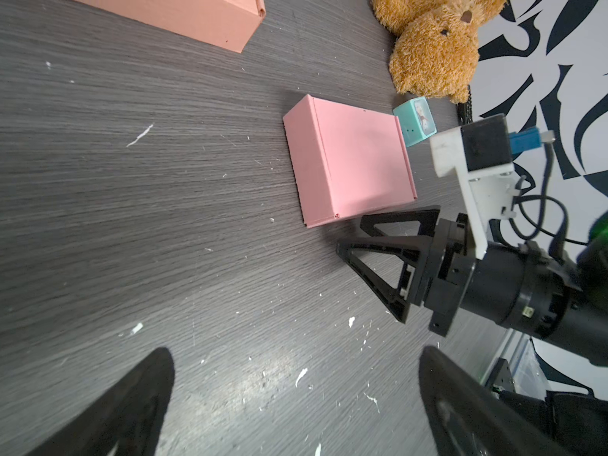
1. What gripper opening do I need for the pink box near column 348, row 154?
10.3 cm.
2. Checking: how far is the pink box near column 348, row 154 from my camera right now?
24.2 cm.
